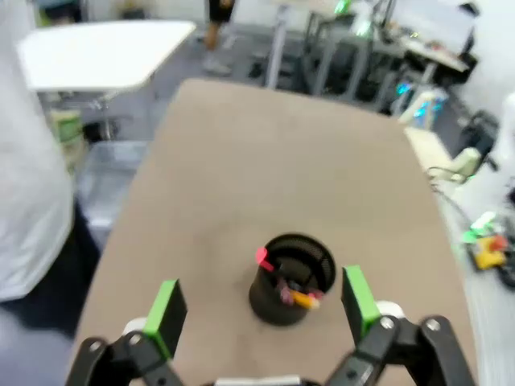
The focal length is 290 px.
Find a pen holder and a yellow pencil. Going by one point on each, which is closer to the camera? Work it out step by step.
Pen holder: at (301, 260), depth ≈ 34.7 cm
Yellow pencil: at (304, 301), depth ≈ 25.5 cm
Comparison: 25.5 < 34.7
Closer: yellow pencil
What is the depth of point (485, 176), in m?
0.616
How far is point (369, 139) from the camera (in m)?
0.649
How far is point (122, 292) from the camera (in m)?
0.342
